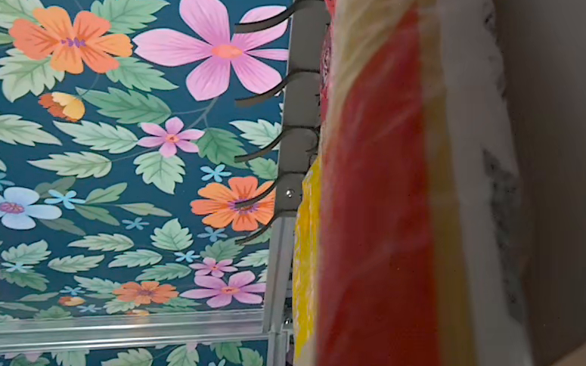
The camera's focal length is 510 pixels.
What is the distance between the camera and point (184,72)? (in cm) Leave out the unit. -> 48.7
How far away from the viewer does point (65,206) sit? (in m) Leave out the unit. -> 0.662
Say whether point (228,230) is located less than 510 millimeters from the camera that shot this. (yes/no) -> No
